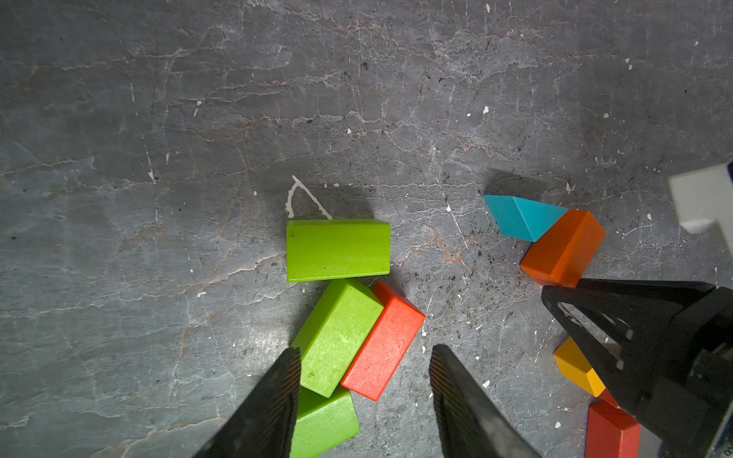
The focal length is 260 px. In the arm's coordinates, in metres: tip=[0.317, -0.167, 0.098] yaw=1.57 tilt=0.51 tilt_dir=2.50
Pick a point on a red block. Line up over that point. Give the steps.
Red block: at (401, 320)
Going straight down, the gripper lands at: (335, 308)
Error right in the picture ≈ 0.041 m
Error up in the picture ≈ -0.012 m
Picture right, in the arm's axes = (cos(yaw), sin(yaw)) = (cos(1.57), sin(1.57)) = (0.001, 1.000)
Picture up, in the arm's axes = (-sin(yaw), cos(yaw)) = (-1.000, 0.001)
Move = error right × picture right + error up × picture up = 0.041 × (0.001, 1.000) + (-0.012) × (-1.000, 0.001) = (0.012, 0.041) m
New position = tip + move = (0.317, -0.167) + (0.012, 0.041) = (0.329, -0.126) m
Length of the move = √(0.012² + 0.041²) = 0.043 m
Lined up before the move (within 0.02 m)? 0.043 ≥ 0.02, so no
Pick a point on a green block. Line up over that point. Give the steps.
Green block: at (334, 249)
Going straight down, the gripper lands at: (335, 308)
Error right in the picture ≈ 0.000 m
Error up in the picture ≈ 0.033 m
Picture right, in the arm's axes = (cos(yaw), sin(yaw)) = (cos(1.57), sin(1.57)) = (0.001, 1.000)
Picture up, in the arm's axes = (-sin(yaw), cos(yaw)) = (-1.000, 0.001)
Move = error right × picture right + error up × picture up = 0.000 × (0.001, 1.000) + 0.033 × (-1.000, 0.001) = (-0.033, 0.000) m
New position = tip + move = (0.317, -0.167) + (-0.033, 0.000) = (0.284, -0.167) m
Length of the move = √((-0.033)² + 0.000²) = 0.033 m
Lined up before the move (within 0.02 m)? 0.033 ≥ 0.02, so no
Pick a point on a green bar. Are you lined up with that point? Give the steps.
Green bar: at (326, 425)
Going straight down, the gripper lands at: (335, 308)
Error right in the picture ≈ -0.006 m
Error up in the picture ≈ -0.068 m
Picture right, in the arm's axes = (cos(yaw), sin(yaw)) = (cos(1.57), sin(1.57)) = (0.001, 1.000)
Picture up, in the arm's axes = (-sin(yaw), cos(yaw)) = (-1.000, 0.001)
Move = error right × picture right + error up × picture up = -0.006 × (0.001, 1.000) + (-0.068) × (-1.000, 0.001) = (0.068, -0.006) m
New position = tip + move = (0.317, -0.167) + (0.068, -0.006) = (0.385, -0.173) m
Length of the move = √(0.068² + (-0.006)²) = 0.068 m
Lined up (within 0.02 m)? 0.068 ≥ 0.02, so no
